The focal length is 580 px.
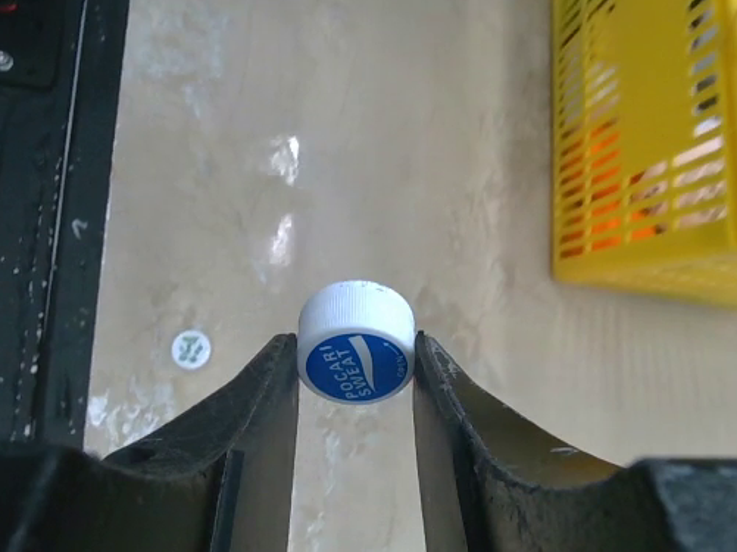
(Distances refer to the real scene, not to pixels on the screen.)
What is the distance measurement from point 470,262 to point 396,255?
0.237ft

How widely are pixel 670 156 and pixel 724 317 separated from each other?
0.302 m

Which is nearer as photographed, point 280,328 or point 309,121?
point 280,328

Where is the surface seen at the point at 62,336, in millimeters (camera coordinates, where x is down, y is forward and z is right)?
(44, 413, -221)

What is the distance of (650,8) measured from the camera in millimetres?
450

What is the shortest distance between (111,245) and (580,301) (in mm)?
424

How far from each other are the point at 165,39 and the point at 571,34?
381mm

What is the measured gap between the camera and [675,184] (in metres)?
0.404

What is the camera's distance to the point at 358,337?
0.133 metres

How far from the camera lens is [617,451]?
546 millimetres

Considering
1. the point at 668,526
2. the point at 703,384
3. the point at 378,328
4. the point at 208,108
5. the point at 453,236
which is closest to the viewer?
the point at 668,526

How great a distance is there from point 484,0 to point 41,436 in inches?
22.22

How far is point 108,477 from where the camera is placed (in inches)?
1.30

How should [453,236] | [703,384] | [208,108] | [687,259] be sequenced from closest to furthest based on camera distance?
[687,259] < [208,108] < [453,236] < [703,384]

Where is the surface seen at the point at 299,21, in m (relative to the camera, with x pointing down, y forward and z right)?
(-0.231, 0.523, -0.063)

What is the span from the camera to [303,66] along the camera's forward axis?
51.6 cm

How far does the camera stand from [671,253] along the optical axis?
401mm

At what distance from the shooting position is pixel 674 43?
0.418m

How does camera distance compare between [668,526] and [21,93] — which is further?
[21,93]

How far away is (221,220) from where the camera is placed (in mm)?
466

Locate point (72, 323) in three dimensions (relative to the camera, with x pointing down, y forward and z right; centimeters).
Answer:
(3.4, 41.7, -21.6)

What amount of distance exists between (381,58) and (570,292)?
0.287 meters
